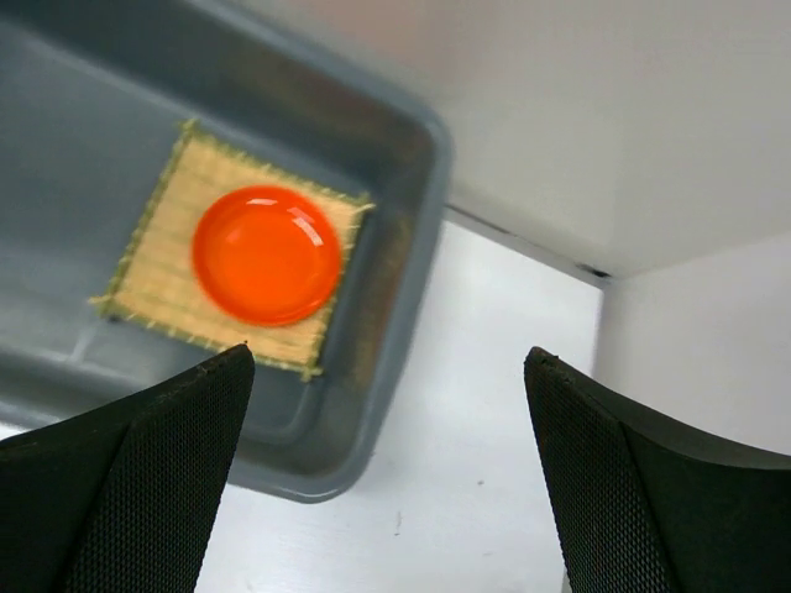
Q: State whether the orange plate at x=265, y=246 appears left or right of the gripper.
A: left
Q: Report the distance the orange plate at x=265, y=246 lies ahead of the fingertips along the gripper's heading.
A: 11.3 in
